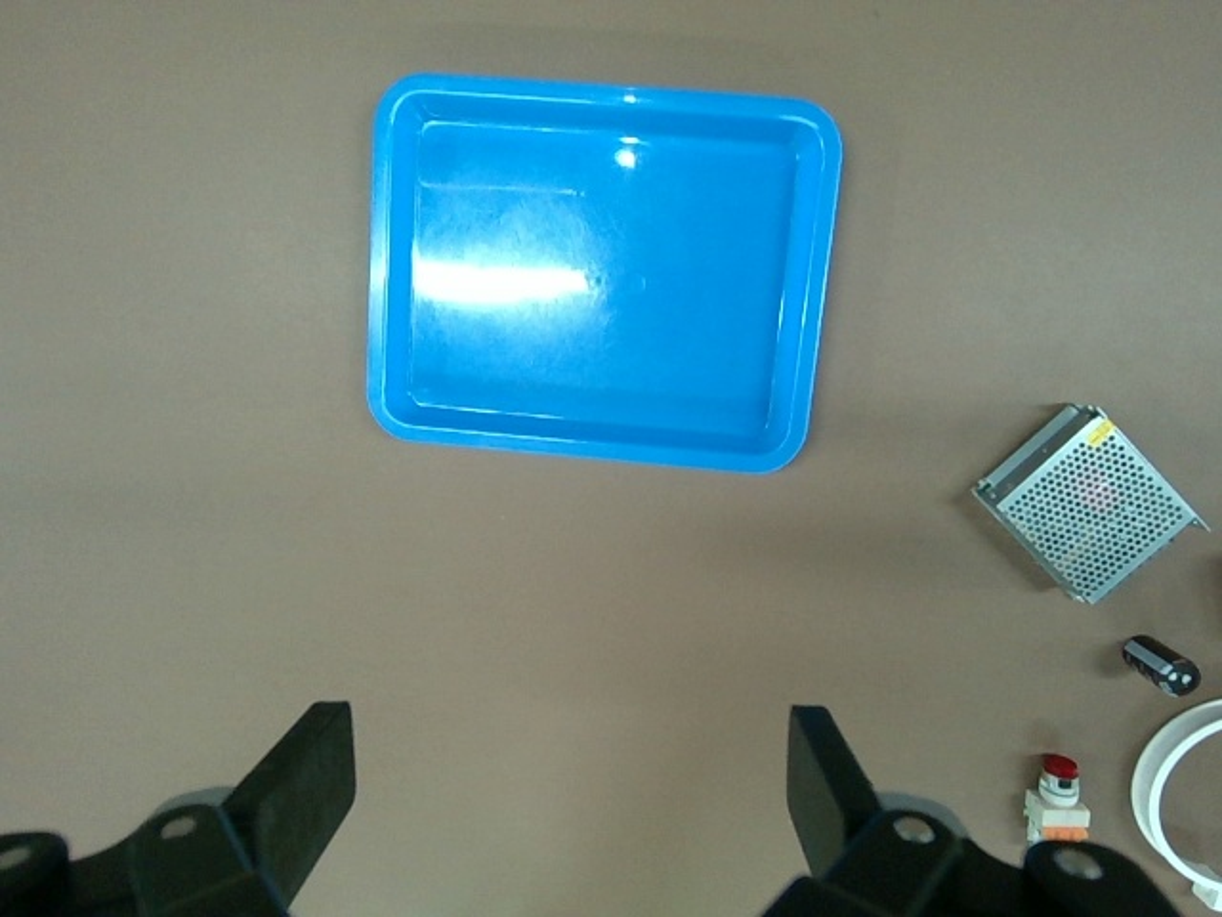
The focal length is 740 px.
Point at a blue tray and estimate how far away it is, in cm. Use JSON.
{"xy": [600, 256], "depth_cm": 55.9}
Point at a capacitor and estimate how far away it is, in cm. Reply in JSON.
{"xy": [1152, 658], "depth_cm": 55.9}
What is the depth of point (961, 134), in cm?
52.8
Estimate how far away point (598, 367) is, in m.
0.57
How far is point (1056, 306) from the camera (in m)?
0.55
